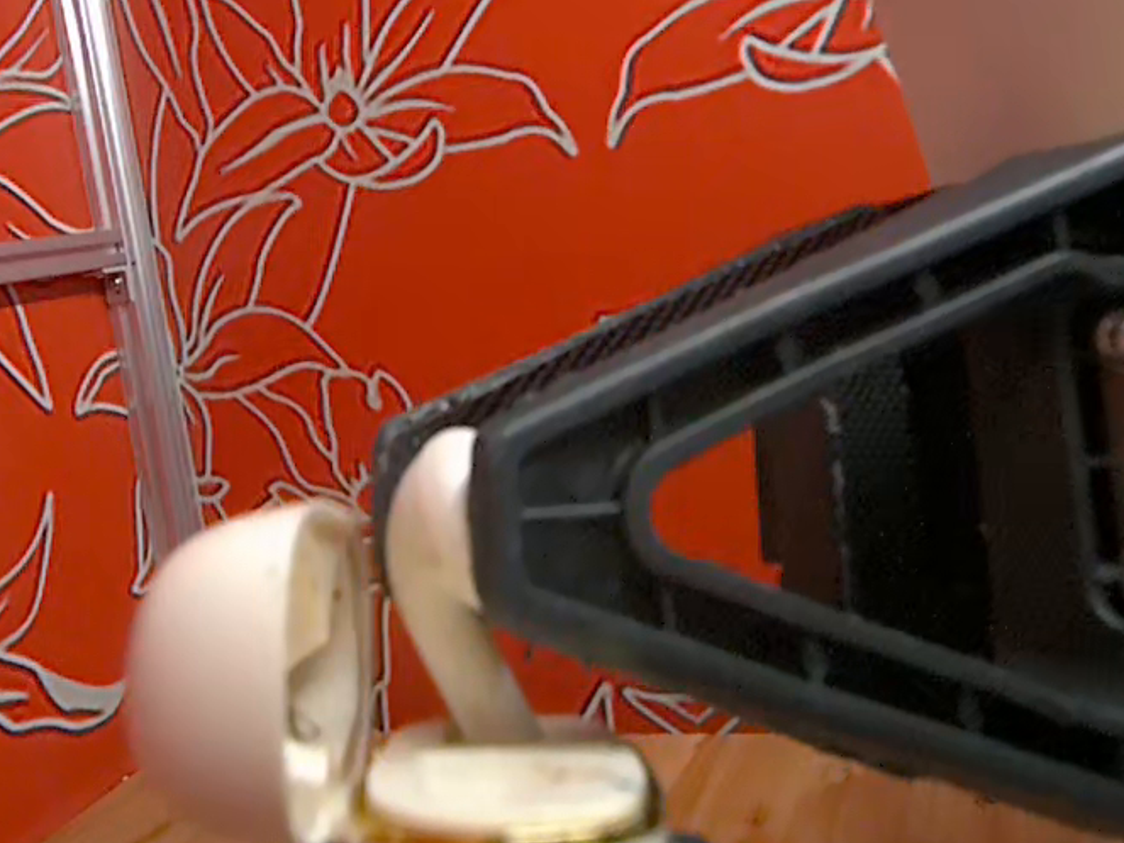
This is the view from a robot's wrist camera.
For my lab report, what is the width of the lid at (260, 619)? 0.018 m.
